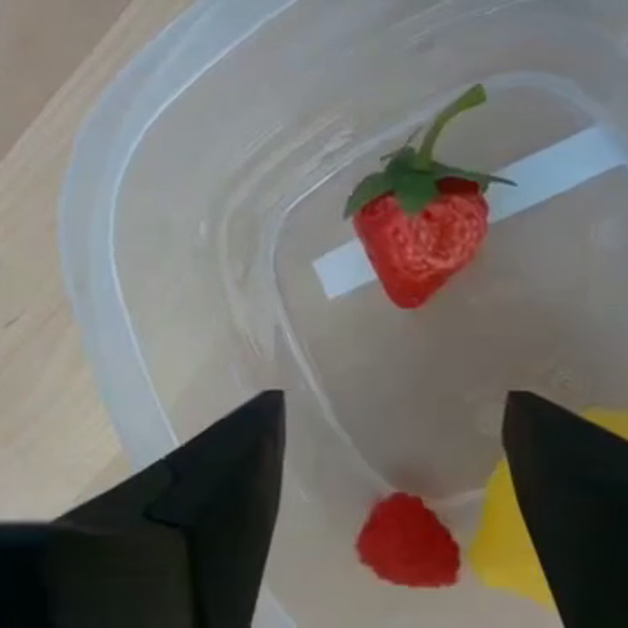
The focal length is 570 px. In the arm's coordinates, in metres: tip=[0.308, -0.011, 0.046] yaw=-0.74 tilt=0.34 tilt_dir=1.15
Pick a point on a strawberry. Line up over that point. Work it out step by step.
Strawberry: at (417, 236)
Spot straight below the gripper: (386, 379)
Offset right in the image ≈ 0.008 m
Offset up in the image ≈ 0.037 m
Image right, in the arm's axes = (cos(yaw), sin(yaw)) = (cos(-0.74), sin(-0.74)) = (0.738, -0.674)
Image up, in the arm's axes = (-sin(yaw), cos(yaw)) = (0.674, 0.738)
Move = offset right · image right + offset up · image up = 0.008 · (0.738, -0.674) + 0.037 · (0.674, 0.738) = (0.031, 0.022) m
Target = tip + move = (0.308, -0.011) + (0.031, 0.022) = (0.339, 0.011) m
Distance to move = √(0.031² + 0.022²) = 0.038 m
Lined up before moving (within 0.02 m)? 0.038 ≥ 0.02, so no
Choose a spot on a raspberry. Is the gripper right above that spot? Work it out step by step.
Raspberry: at (407, 539)
Spot straight below the gripper: (386, 379)
Offset right in the image ≈ 0.006 m
Offset up in the image ≈ -0.044 m
Image right, in the arm's axes = (cos(yaw), sin(yaw)) = (cos(-0.74), sin(-0.74)) = (0.738, -0.674)
Image up, in the arm's axes = (-sin(yaw), cos(yaw)) = (0.674, 0.738)
Move = offset right · image right + offset up · image up = 0.006 · (0.738, -0.674) + (-0.044) · (0.674, 0.738) = (-0.025, -0.037) m
Target = tip + move = (0.308, -0.011) + (-0.025, -0.037) = (0.283, -0.048) m
Distance to move = √((-0.025)² + (-0.037)²) = 0.045 m
Lined up (within 0.02 m)? 0.045 ≥ 0.02, so no
